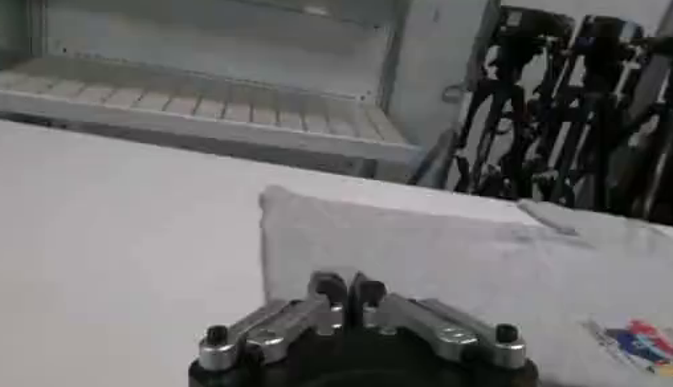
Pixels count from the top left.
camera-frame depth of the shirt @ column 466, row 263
approx. 424mm
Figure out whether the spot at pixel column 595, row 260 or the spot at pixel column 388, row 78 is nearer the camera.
the spot at pixel column 595, row 260
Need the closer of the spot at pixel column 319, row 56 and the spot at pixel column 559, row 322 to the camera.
the spot at pixel column 559, row 322
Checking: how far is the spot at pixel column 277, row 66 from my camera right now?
approx. 1199mm
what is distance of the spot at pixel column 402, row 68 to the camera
approx. 1129mm
